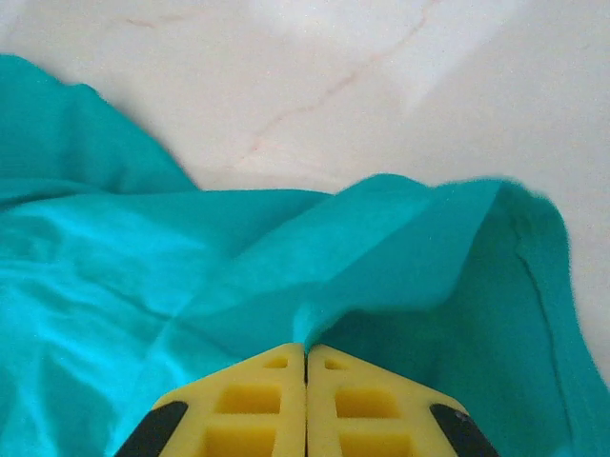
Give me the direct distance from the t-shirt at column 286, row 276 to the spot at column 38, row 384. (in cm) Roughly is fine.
They're about 18 cm apart.

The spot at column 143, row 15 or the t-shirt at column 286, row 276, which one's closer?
The t-shirt at column 286, row 276 is closer to the camera.

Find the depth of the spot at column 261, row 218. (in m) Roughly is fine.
Close to 0.18 m.

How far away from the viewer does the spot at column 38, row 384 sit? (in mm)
Roughly 221 mm from the viewpoint.

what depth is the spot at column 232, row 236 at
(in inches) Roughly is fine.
7 in.

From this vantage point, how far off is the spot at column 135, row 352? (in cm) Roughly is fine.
20 cm, roughly.

